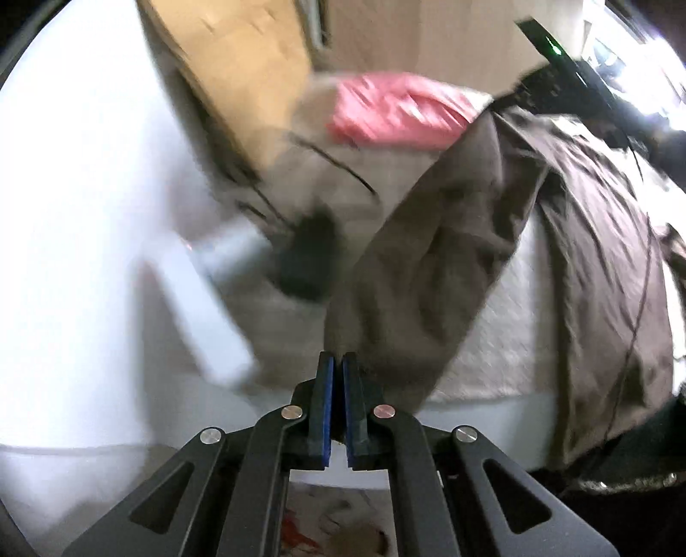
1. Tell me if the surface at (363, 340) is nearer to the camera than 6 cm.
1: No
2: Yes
1
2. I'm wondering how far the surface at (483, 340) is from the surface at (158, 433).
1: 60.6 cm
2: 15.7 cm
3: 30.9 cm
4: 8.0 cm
3
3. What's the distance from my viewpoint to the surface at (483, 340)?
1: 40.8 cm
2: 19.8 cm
2
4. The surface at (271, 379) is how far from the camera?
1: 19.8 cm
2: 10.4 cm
1
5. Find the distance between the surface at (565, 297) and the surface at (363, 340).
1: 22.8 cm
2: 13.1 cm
1
